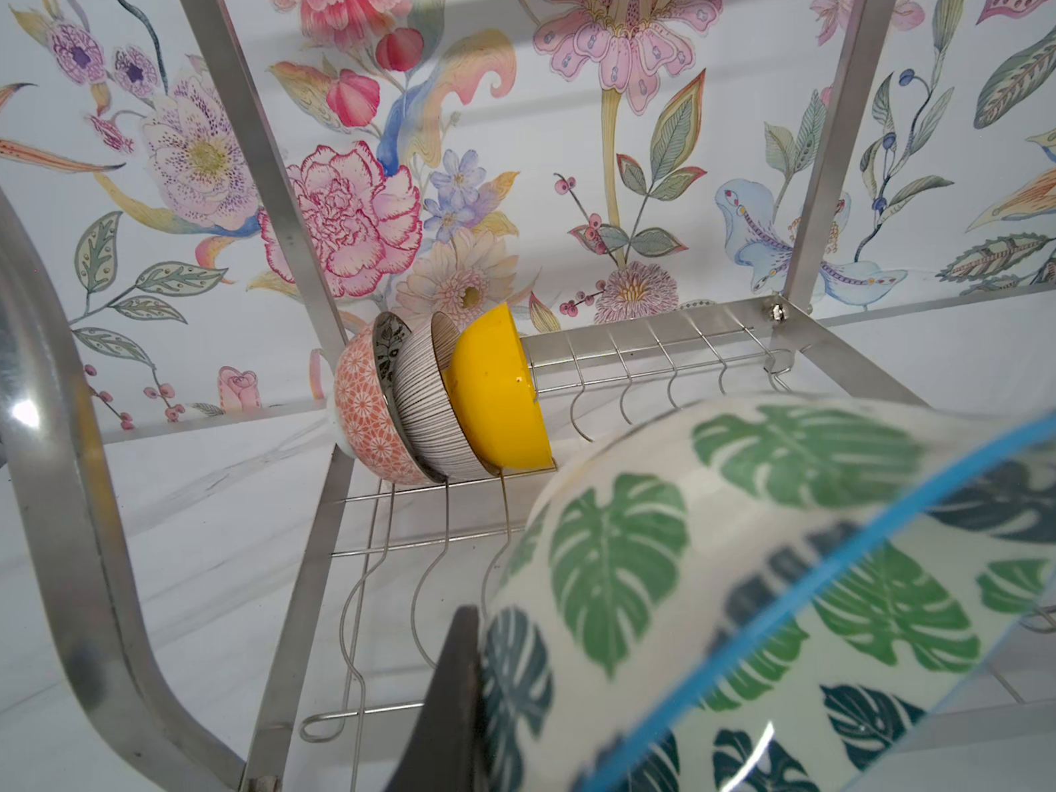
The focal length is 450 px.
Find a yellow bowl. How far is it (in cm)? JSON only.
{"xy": [487, 373], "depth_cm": 26.2}
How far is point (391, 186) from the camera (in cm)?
40.6
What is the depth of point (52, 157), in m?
0.379
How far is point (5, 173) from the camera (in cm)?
38.3
